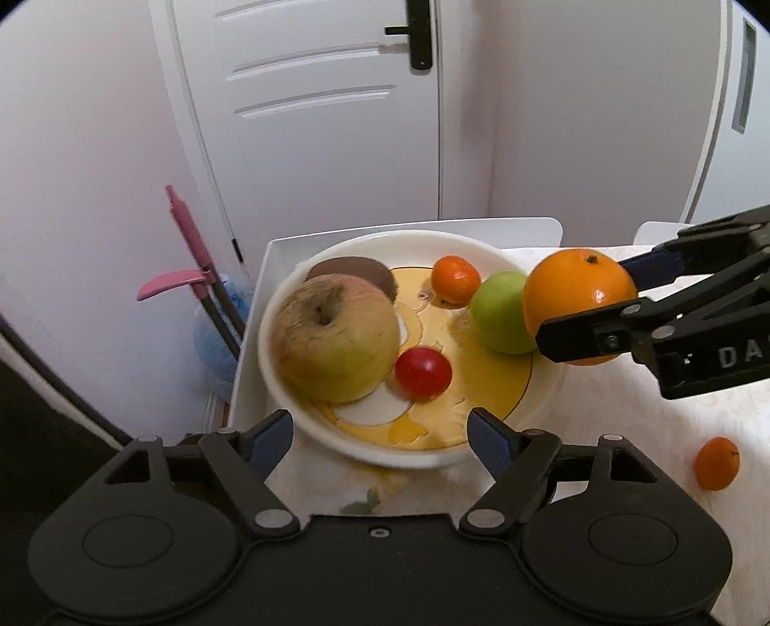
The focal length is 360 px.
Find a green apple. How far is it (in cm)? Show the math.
Position in the image: (495, 305)
Opposite edges: (494, 274), (507, 353)
Size in pixels = √((507 - 494)² + (353 - 274)²) = 80 px
True size ≈ 5.0 cm
Distance from the camera = focal length × true size / size in pixels = 360 × 5.0 / 80 = 22.5 cm
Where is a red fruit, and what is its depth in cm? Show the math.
Position in the image: (423, 370)
Opposite edges: (407, 349), (439, 394)
Size in pixels = √((439 - 407)² + (394 - 349)²) = 55 px
True size ≈ 3.2 cm
Distance from the camera = focal length × true size / size in pixels = 360 × 3.2 / 55 = 20.9 cm
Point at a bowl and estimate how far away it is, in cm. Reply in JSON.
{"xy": [413, 251], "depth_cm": 29.8}
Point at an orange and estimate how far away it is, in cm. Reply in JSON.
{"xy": [578, 279], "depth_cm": 13.5}
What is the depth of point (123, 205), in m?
0.65
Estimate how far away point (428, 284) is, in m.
0.29
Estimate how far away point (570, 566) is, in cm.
4.3
